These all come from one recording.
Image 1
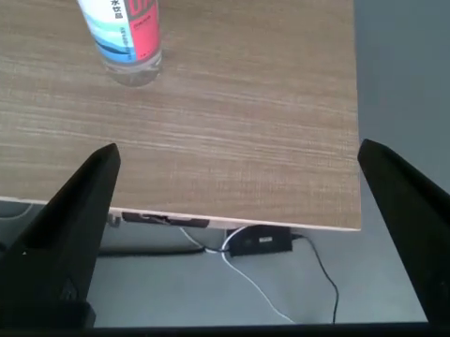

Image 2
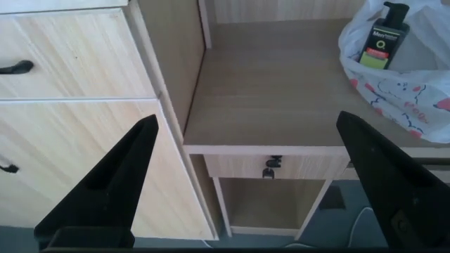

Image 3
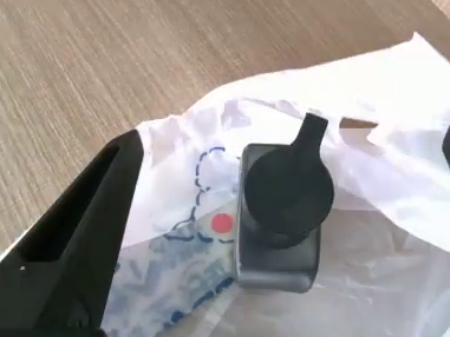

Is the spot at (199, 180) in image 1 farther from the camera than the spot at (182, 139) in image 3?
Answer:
yes
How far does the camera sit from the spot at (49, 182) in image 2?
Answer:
65.2 centimeters
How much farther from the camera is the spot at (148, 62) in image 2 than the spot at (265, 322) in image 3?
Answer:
7.6 centimeters
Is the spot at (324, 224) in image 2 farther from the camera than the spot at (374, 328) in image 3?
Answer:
yes
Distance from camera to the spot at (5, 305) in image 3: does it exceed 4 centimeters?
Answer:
yes
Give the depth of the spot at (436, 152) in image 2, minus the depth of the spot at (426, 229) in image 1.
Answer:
29.6 centimeters
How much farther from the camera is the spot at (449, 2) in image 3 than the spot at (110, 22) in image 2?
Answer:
4.6 centimeters
